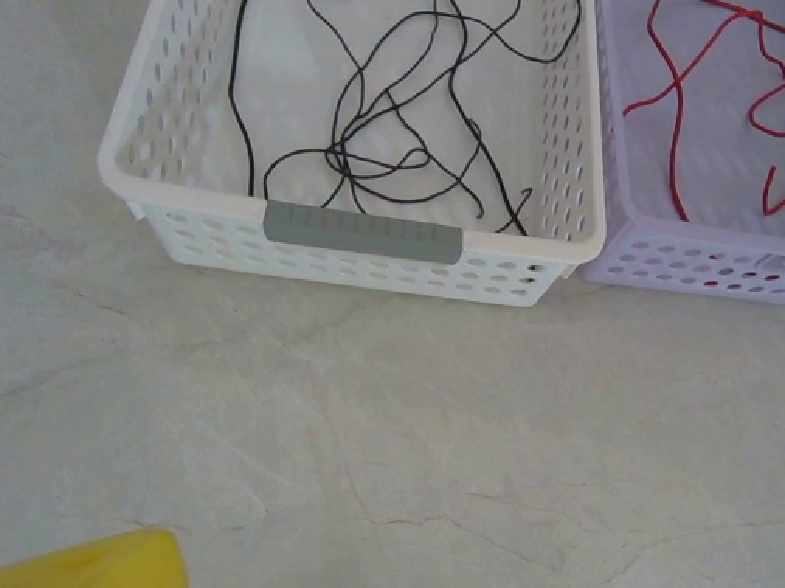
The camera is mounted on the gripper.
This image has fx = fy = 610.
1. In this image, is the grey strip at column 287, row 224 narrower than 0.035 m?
yep
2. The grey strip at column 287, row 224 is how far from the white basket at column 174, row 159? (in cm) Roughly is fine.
~10 cm
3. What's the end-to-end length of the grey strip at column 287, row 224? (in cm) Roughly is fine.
~8 cm
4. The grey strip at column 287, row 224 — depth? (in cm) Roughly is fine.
~24 cm
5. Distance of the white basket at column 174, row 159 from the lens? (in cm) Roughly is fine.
~30 cm
